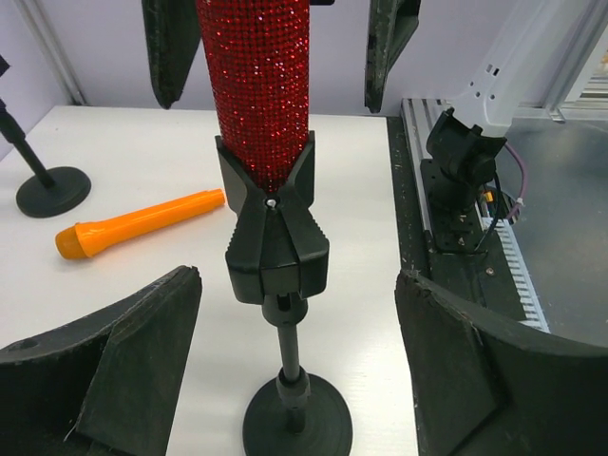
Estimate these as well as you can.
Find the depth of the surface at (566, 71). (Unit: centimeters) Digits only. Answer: 71.1
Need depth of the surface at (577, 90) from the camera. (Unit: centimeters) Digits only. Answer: 73.9
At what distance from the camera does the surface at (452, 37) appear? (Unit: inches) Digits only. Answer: 27.3
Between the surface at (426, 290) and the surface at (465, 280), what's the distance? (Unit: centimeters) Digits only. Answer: 41.2
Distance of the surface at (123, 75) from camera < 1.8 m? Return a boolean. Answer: True
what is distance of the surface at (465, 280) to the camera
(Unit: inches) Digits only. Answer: 19.1
